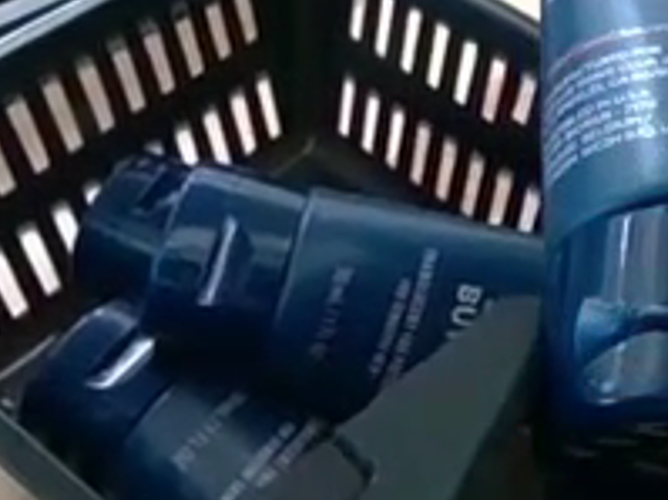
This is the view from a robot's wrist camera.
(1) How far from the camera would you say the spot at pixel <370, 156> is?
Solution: Roughly 232 mm from the viewpoint.
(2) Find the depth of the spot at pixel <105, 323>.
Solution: 175 mm.
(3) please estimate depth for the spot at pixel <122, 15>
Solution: I'd estimate 199 mm.
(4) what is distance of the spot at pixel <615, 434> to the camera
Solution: It's about 87 mm away.
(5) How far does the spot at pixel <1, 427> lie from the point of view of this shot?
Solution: Roughly 148 mm.
